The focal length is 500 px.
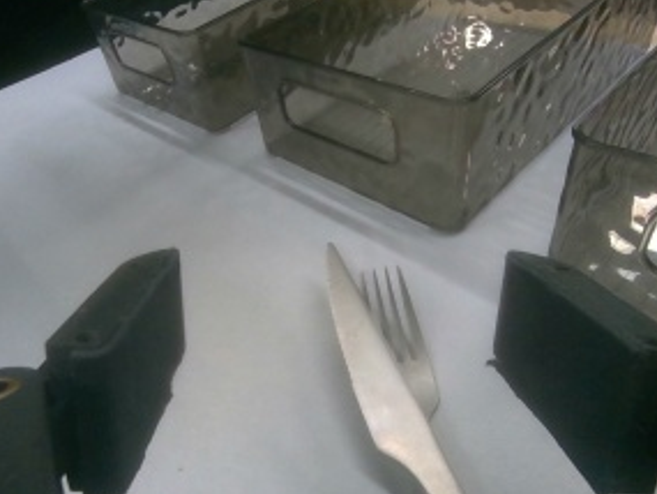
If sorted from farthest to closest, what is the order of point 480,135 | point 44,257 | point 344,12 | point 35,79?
point 35,79 > point 344,12 > point 44,257 > point 480,135

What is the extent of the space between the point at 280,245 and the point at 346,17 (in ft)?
0.59

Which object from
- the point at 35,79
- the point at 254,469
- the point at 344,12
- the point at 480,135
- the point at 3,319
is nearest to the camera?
the point at 254,469

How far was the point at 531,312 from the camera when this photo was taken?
92mm

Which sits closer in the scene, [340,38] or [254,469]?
[254,469]

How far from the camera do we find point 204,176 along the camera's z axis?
33.0 centimetres

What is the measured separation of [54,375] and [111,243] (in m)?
0.24

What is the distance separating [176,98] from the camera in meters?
0.37

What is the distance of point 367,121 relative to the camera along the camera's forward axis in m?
0.28

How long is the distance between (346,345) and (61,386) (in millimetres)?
143

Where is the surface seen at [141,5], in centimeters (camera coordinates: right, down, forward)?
(-16.1, -20.8, 42.0)

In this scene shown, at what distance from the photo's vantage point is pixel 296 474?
0.600ft

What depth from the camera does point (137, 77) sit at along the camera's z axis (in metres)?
0.40

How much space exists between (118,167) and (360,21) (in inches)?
7.96

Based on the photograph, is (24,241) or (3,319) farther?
(24,241)

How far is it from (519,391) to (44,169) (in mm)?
371

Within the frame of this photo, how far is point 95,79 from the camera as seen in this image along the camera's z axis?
465 mm

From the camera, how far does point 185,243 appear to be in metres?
0.28

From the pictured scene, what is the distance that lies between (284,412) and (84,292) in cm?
13.6

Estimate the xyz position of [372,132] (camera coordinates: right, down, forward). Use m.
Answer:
(0.024, -0.064, 0.282)

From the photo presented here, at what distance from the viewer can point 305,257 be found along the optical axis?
26.5 centimetres

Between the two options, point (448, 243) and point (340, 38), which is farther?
point (340, 38)

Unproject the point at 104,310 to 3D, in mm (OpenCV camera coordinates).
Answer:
(-33, 10, 73)
